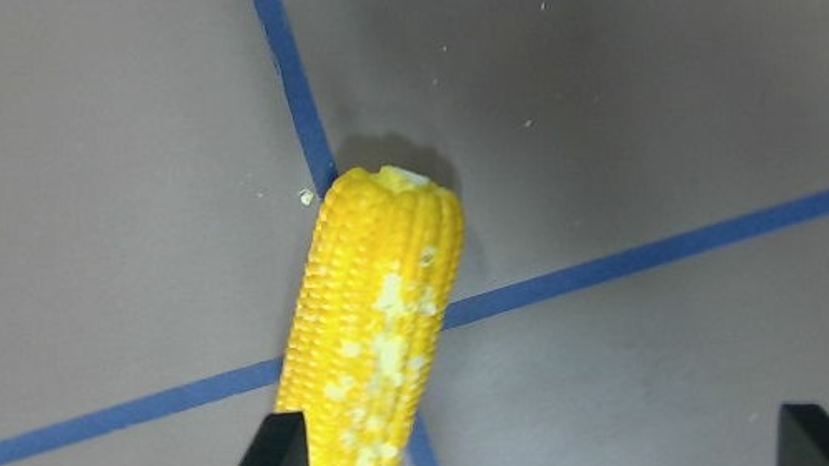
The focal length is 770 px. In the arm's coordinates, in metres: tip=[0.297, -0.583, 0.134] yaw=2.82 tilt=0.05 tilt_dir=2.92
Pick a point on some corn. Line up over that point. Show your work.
Corn: pixel (382, 265)
Going straight down, the gripper lands at: (493, 255)
Gap right in the picture: about -0.039 m
Gap up in the picture: about 0.010 m
Picture right, in the arm's axes = (cos(yaw), sin(yaw)) = (cos(2.82), sin(2.82)) = (-0.949, 0.316)
Picture up, in the arm's axes = (-sin(yaw), cos(yaw)) = (-0.316, -0.949)
Move = gap right * picture right + gap up * picture up = -0.039 * (-0.949, 0.316) + 0.010 * (-0.316, -0.949) = (0.034, -0.022) m
New position = tip + move = (0.297, -0.583) + (0.034, -0.022) = (0.331, -0.605) m
Distance to move = sqrt(0.034^2 + (-0.022)^2) = 0.040 m
Lined up already (within 0.02 m)? 0.040 >= 0.02, so no
